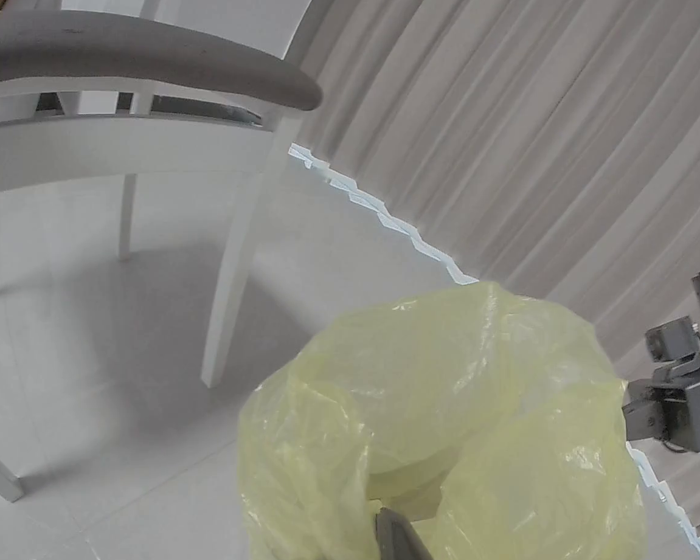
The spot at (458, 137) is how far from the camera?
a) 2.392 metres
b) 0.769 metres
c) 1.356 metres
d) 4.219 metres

c) 1.356 metres

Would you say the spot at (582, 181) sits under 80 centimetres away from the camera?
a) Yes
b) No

b) No

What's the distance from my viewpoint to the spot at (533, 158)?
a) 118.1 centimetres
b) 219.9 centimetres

a) 118.1 centimetres

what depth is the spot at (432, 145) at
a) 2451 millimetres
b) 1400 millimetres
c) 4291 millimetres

b) 1400 millimetres

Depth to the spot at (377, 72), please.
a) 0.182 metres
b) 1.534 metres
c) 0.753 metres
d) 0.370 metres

b) 1.534 metres

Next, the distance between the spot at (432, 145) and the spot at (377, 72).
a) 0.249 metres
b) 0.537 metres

b) 0.537 metres

